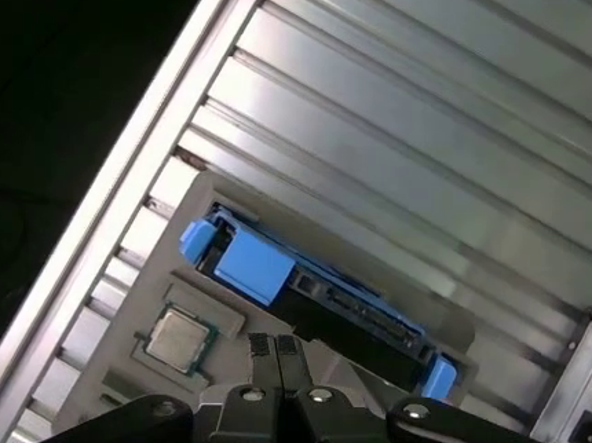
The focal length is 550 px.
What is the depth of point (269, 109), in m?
0.38
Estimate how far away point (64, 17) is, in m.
1.22
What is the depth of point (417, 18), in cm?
38.3
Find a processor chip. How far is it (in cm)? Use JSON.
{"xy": [179, 340], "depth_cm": 35.2}
